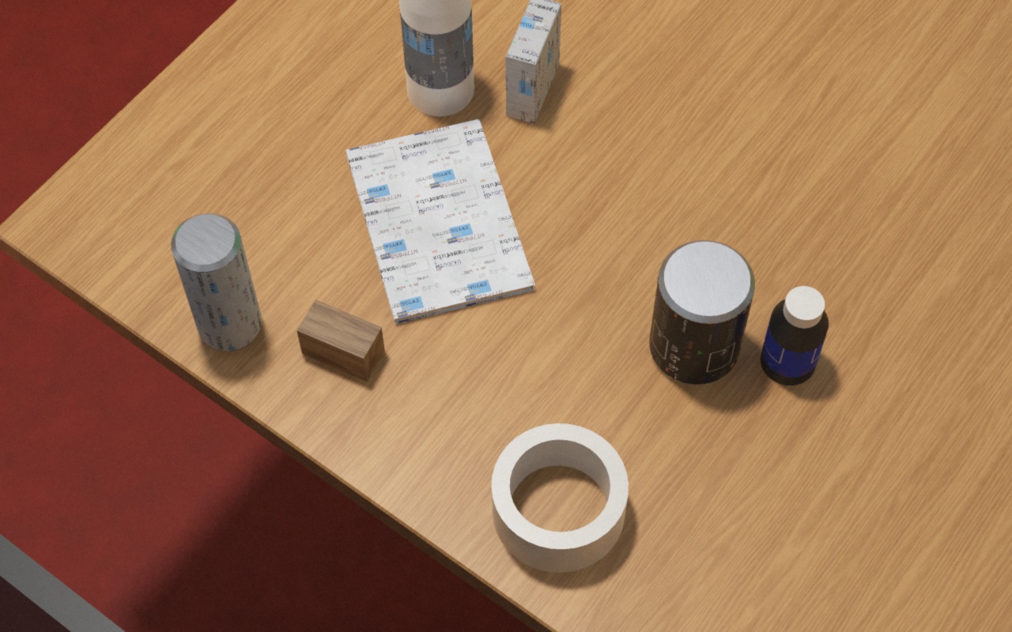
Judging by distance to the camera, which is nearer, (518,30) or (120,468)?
(518,30)

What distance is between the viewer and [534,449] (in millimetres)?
1335

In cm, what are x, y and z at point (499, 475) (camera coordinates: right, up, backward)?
(-0.5, -12.1, -131.8)

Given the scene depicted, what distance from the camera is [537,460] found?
4.450ft

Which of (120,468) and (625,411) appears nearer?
(625,411)

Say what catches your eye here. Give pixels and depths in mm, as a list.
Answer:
- bottle (794, 336): 1347 mm
- box (533, 59): 1464 mm

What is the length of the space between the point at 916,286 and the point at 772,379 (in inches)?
6.07

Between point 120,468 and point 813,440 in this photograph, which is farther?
point 120,468

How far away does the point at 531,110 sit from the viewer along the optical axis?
1.520 metres

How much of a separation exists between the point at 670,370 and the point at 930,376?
21.3 centimetres

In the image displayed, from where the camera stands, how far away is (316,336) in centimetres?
138.7

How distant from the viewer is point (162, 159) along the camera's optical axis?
4.984 ft

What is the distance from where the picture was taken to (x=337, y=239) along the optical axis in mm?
1478

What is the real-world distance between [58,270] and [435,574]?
75.3 centimetres

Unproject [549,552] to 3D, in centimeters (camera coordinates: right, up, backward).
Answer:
(3.2, -17.6, -129.7)

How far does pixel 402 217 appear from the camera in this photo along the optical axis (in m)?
1.478

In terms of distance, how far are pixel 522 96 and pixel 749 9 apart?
0.809ft

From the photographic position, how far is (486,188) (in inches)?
58.73
